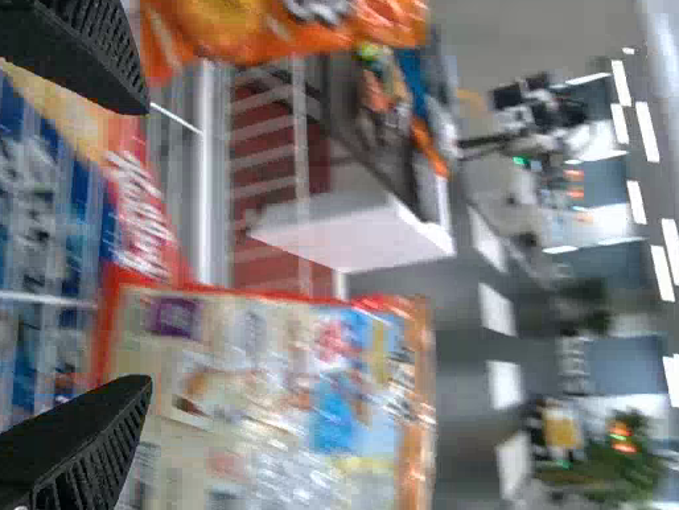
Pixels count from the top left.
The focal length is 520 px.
(1) What's the range from the camera to the surface at (188, 270)? Roughly is fine. Write numbers in words.
Solution: four hundred twenty-three millimetres
(2) What's the camera depth reading for the surface at (168, 186)? Roughly is fine. Write numbers in words.
Solution: four hundred nineteen millimetres
(3) Is the red-edged bag at (285, 419) nearer to the camera than the surface at (429, 190), or the other way round?
Solution: the red-edged bag at (285, 419)
(4) How distant is the red-edged bag at (285, 419) from the surface at (362, 357)? Roughly is fine. Write numbers in words.
Solution: fifty-nine millimetres
(5) Between the surface at (362, 357) and the surface at (168, 267), which is nearer the lens?
Solution: the surface at (362, 357)
(6) Say how far the surface at (188, 270) is from the surface at (169, 35). Roughly is fine. Write numbers in words.
Solution: one hundred eighty-one millimetres
